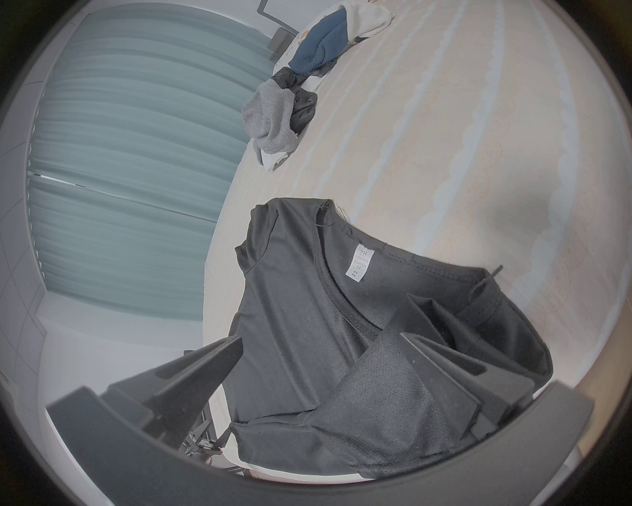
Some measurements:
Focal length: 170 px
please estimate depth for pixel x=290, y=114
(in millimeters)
283
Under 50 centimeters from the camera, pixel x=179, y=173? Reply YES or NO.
NO
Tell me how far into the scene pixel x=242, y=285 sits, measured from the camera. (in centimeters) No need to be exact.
41
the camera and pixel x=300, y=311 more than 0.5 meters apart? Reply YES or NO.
NO
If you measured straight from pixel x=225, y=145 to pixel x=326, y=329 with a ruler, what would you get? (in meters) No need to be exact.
1.63
